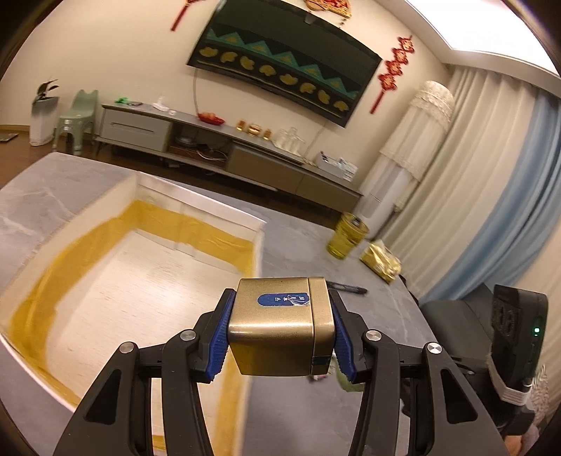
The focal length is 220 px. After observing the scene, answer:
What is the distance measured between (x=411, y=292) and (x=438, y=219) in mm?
689

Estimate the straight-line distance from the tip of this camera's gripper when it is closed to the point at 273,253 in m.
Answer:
0.356

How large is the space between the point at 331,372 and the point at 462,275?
1628 millimetres

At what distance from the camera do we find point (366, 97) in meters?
1.581

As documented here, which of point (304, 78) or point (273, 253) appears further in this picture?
point (304, 78)

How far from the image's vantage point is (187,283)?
0.315m

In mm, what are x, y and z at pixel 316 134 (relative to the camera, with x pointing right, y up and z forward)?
(325, 932, 1771)

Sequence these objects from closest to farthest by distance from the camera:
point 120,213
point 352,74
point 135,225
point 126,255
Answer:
1. point 120,213
2. point 126,255
3. point 135,225
4. point 352,74

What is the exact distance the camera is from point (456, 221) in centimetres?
134.1

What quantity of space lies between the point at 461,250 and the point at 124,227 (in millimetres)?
1959

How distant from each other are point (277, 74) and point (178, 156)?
980mm

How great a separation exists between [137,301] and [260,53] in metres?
1.735

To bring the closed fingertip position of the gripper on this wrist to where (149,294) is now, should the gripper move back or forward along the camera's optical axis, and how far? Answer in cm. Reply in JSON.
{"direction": "forward", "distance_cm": 13.4}

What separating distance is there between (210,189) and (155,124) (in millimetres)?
662

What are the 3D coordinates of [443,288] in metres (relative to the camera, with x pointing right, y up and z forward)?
(1.323, -0.410, 1.342)

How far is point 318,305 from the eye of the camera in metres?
0.104

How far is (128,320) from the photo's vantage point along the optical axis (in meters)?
0.218

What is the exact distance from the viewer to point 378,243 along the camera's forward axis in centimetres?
65.2

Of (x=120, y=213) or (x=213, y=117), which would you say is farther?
(x=213, y=117)

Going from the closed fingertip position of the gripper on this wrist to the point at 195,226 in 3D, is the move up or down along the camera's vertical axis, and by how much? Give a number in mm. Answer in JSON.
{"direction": "up", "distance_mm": 54}

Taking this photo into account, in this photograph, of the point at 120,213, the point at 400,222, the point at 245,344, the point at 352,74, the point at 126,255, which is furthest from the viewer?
the point at 400,222

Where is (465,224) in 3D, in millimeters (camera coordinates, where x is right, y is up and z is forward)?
(1495, 109, 1261)

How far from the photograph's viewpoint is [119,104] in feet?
3.441

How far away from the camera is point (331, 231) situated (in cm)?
72.5

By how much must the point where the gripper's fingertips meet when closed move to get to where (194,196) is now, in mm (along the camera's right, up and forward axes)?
(-127, 97, 168)

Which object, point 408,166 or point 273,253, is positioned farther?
point 408,166

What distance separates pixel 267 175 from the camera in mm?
1567
